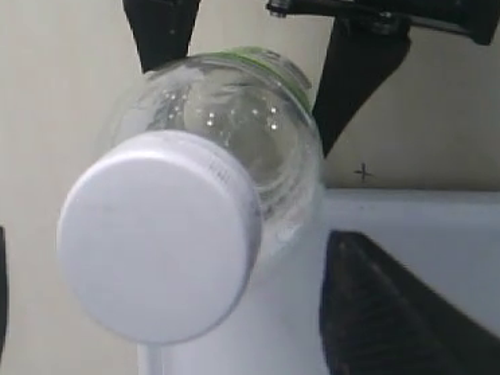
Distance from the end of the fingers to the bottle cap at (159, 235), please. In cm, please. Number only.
0.8
